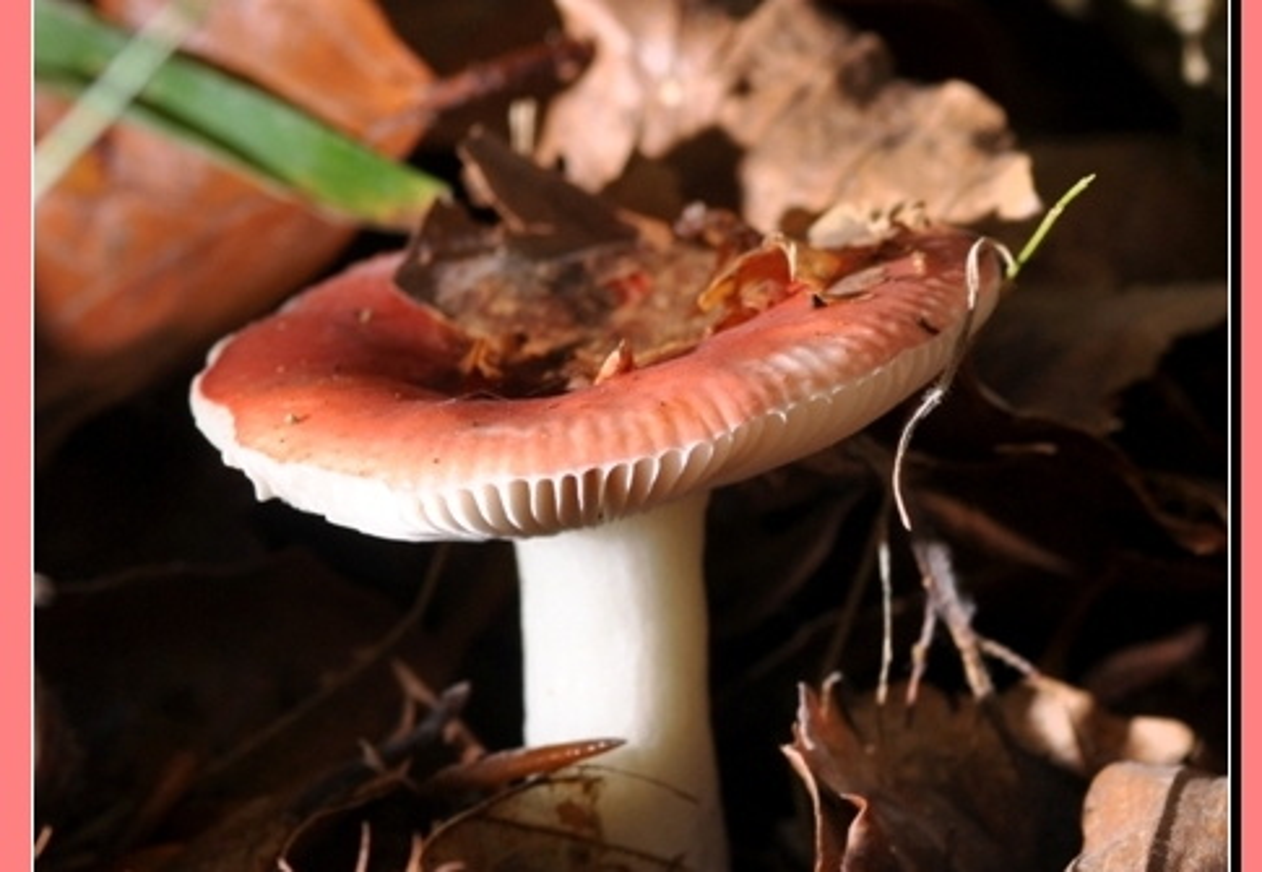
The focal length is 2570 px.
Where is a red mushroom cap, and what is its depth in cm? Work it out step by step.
Pixel: (576, 449)
Edges: (217, 441), (990, 308)
Apparent size = sqrt((990 - 217)**2 + (441 - 308)**2) = 784 px
Physical size ~ 5.8 cm
Depth = focal length * physical size / apparent size = 2570 * 5.8 / 784 = 19.0 cm
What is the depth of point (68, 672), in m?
0.254
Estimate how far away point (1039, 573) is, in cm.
24.3
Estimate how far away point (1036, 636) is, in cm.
24.4
